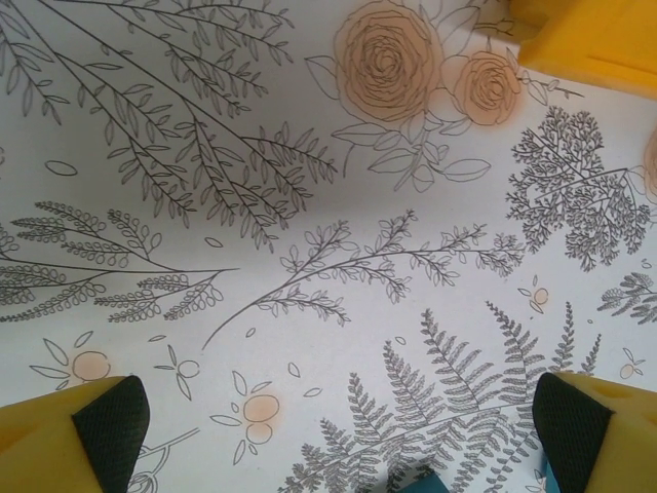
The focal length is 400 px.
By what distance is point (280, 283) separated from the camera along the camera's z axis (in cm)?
13.9

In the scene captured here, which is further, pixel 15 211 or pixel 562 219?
pixel 562 219

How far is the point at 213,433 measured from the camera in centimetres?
14.1

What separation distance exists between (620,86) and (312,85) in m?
0.102

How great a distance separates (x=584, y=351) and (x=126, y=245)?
20.0 cm

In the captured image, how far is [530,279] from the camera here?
0.170m

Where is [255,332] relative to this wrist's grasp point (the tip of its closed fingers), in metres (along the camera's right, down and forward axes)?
(-0.029, -0.005, 0.046)

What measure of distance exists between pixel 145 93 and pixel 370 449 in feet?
0.499

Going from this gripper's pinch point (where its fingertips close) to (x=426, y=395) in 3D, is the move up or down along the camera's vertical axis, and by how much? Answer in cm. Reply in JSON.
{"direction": "down", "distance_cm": 2.7}

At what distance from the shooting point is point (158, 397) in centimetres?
13.4

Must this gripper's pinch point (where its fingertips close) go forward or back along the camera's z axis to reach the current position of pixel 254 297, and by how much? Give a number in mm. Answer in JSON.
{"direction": "forward", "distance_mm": 43}

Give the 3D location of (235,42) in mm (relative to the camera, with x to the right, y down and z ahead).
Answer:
(-29, -62, 121)

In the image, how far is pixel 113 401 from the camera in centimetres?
8.2

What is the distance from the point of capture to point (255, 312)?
138mm

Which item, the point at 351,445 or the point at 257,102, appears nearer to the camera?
the point at 257,102

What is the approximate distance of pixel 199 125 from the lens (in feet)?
0.402

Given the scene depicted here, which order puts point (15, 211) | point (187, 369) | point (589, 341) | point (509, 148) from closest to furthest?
point (15, 211) < point (187, 369) < point (509, 148) < point (589, 341)

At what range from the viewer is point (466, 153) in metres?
0.151

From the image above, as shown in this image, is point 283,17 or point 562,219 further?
point 562,219

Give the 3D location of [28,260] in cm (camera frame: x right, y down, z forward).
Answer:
(-8.9, 0.4, 11.6)

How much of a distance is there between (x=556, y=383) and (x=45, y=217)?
0.460 ft

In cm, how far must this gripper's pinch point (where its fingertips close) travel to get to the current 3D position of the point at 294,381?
5.7

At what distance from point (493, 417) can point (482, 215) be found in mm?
92

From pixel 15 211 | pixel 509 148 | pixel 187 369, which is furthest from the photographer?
pixel 509 148

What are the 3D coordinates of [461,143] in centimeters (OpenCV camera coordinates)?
(4.8, -3.9, 14.9)

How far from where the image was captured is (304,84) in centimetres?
12.9
